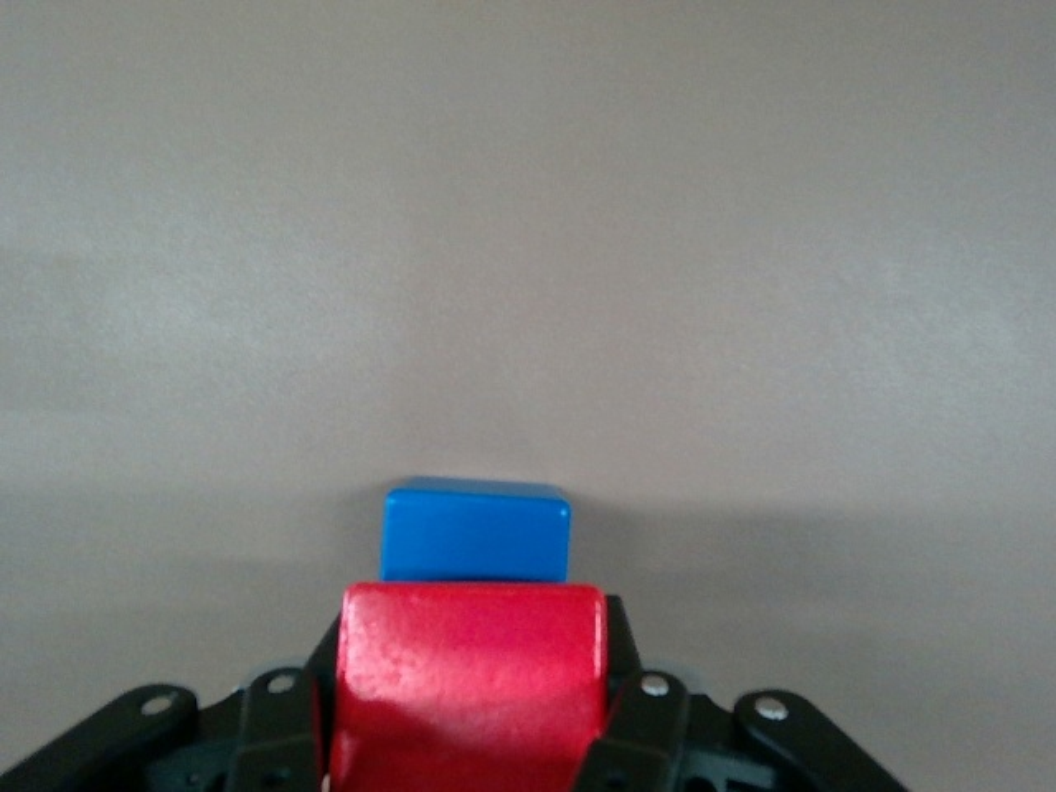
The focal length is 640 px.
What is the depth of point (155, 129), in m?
0.215
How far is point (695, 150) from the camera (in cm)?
22.5
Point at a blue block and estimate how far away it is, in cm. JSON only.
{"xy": [452, 528], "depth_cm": 17.3}
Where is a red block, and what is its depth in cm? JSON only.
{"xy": [471, 683], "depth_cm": 12.2}
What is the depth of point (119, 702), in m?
0.108
